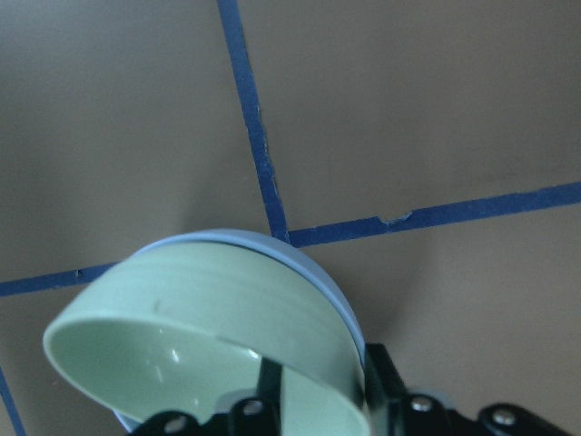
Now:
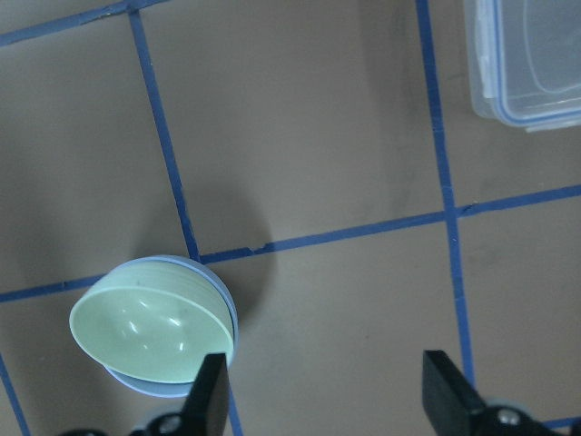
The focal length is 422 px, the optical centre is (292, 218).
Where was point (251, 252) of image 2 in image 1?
[385, 226]
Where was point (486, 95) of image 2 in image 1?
out of view
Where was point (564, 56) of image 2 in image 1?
out of view
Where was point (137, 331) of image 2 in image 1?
[183, 357]
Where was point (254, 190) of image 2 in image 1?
[395, 106]
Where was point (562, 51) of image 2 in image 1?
out of view
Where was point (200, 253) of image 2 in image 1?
[289, 227]
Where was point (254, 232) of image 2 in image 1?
[391, 190]
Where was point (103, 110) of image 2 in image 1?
out of view
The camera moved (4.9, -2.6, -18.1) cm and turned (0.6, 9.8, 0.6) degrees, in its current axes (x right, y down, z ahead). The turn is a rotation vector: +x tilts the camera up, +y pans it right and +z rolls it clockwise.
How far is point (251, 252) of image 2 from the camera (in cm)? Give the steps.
Match in image 1: (385, 226)
Lens distortion: small
With the camera's turn undone = (385, 226) rotated by (-0.6, -9.8, -0.6) degrees = (311, 230)
Parallax in x = 311 - 251 = 60 px
Pixels from centre = 311 - 292 = 19 px
Depth = (focal length · move right - pixels from centre · move ahead) / parallax = (422 · 4.9 - 19 · (-18.1)) / 60 = (2067.8 - (-343.9)) / 60 = 2411.7 / 60 = 40.2 cm
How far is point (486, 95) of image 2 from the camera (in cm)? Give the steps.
Match in image 1: out of view, so can't triangulate
Depth by eye ≈ 29.6 cm
